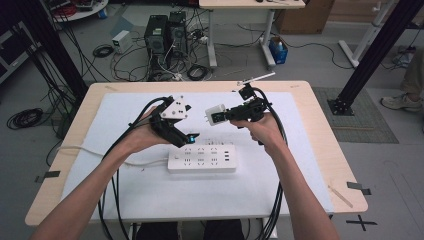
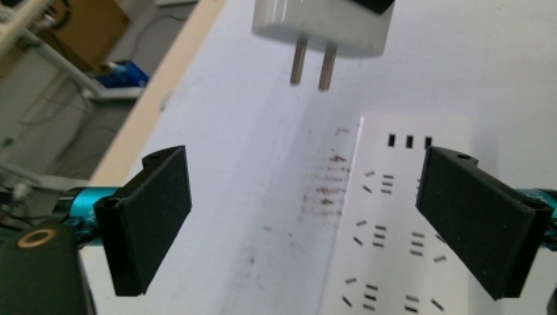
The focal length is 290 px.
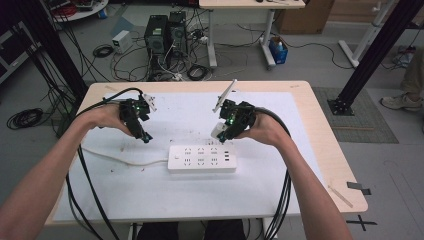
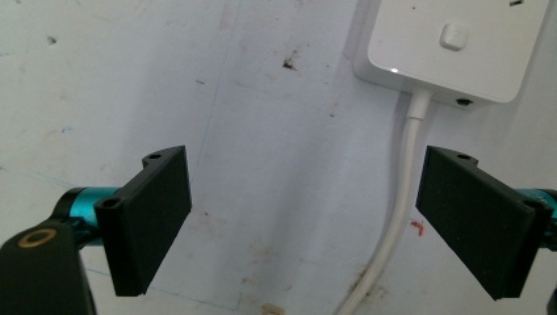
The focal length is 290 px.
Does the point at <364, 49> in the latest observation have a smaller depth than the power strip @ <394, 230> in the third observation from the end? Yes
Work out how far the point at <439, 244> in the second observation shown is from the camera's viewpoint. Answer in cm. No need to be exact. 19 cm
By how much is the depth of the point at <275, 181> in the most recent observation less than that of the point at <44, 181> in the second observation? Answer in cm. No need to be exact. 112 cm
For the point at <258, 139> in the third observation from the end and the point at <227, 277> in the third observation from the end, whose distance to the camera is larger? The point at <258, 139> in the third observation from the end
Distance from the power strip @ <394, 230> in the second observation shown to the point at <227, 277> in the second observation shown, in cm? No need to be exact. 15 cm
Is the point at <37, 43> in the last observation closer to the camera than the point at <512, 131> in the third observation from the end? Yes
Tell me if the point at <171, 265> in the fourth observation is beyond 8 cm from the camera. Yes
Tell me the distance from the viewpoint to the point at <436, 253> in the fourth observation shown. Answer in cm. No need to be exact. 19 cm
